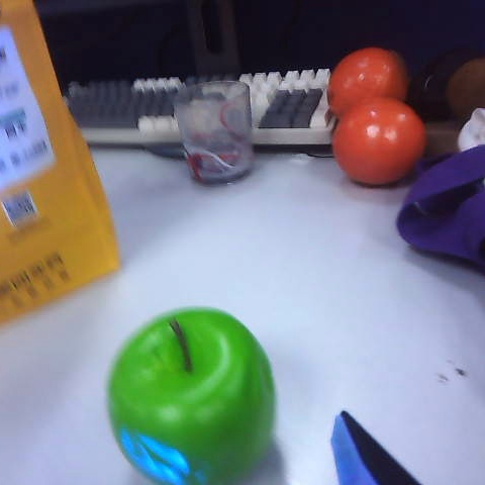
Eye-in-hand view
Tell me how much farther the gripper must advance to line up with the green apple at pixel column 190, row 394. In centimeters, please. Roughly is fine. Approximately 6 cm.
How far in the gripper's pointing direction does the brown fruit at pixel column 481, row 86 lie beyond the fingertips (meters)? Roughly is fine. Something like 0.34 m.
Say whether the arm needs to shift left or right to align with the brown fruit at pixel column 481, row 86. Right, judging by the image.
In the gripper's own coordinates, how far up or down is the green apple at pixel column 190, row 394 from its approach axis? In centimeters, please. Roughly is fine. It's 7 cm down in the gripper's frame.
